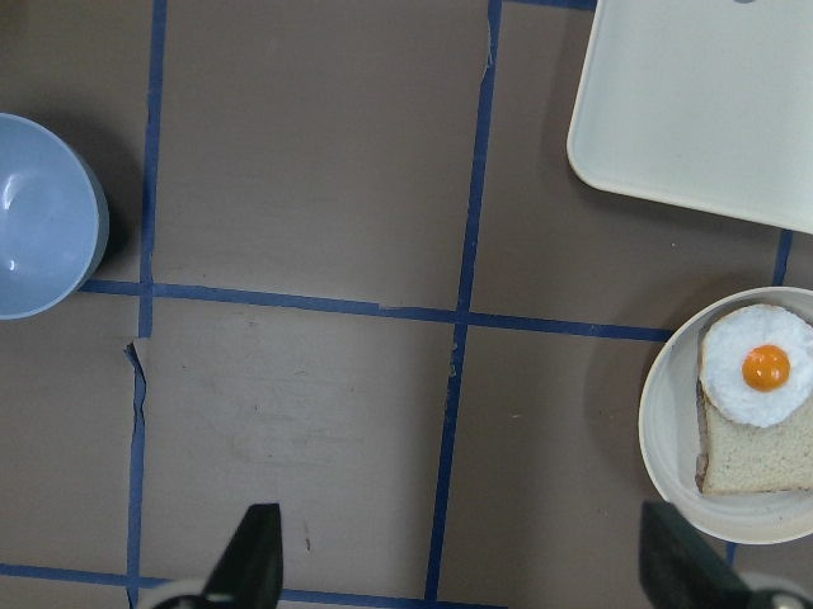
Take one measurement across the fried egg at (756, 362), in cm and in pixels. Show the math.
Actual span: about 9.1 cm
Edge pixels: (756, 305), (756, 425)
Span in the image = 425 - 305 = 120 px
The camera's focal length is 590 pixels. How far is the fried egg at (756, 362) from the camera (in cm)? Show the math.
Depth = focal length * actual span / span in the image = 590 * 9.1 / 120 = 44.7 cm
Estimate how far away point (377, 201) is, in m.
0.440
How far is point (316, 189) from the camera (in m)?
0.438
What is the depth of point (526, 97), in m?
0.434
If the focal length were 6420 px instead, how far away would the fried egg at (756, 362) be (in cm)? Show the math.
Depth = focal length * actual span / span in the image = 6420 * 9.1 / 120 = 486.9 cm
